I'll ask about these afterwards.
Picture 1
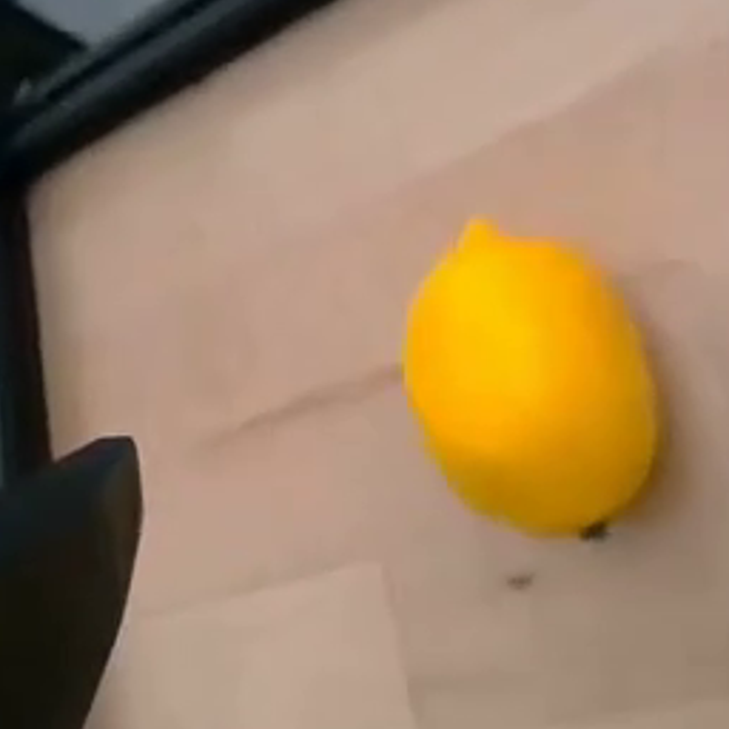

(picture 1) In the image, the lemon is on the right.
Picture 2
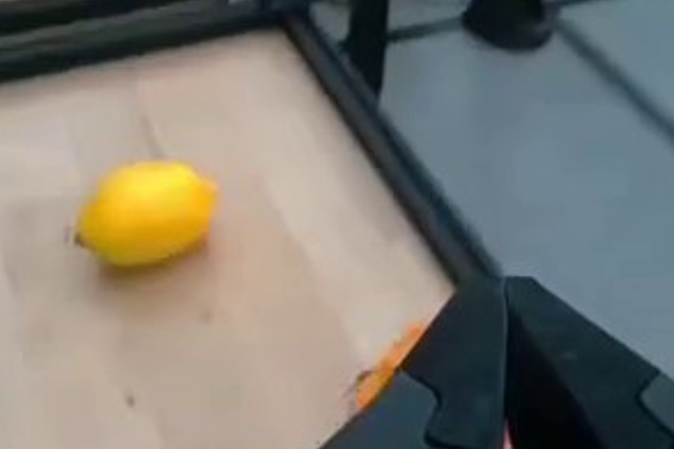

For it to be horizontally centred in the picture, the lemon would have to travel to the right.
